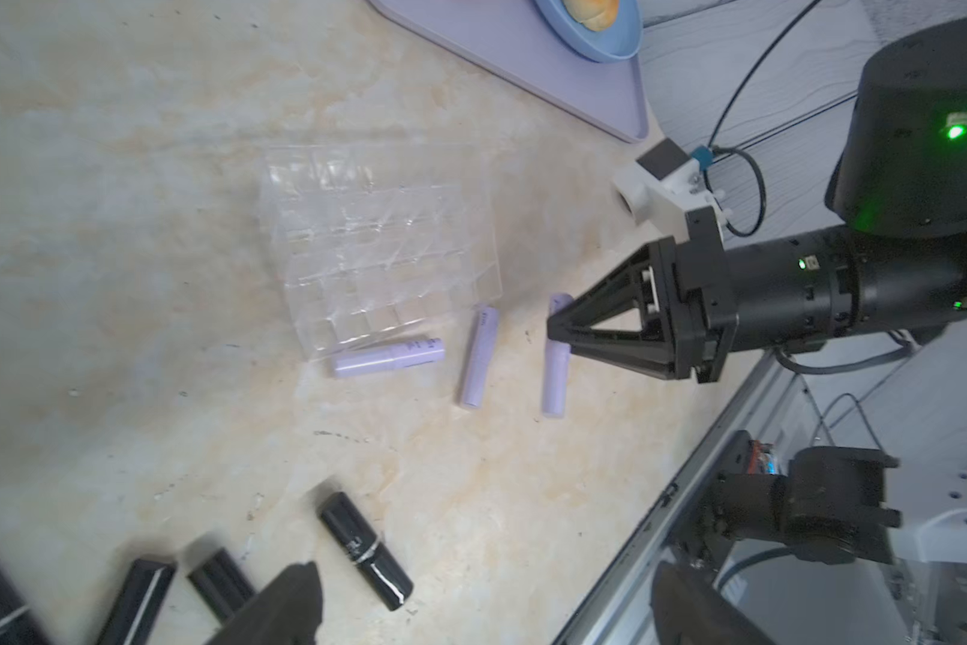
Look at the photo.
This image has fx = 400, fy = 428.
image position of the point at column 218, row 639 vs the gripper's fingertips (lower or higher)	lower
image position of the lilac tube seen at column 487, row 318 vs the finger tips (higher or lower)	higher
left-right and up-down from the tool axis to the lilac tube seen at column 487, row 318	11 millimetres right; 41 millimetres down
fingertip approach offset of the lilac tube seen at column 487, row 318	239 millimetres
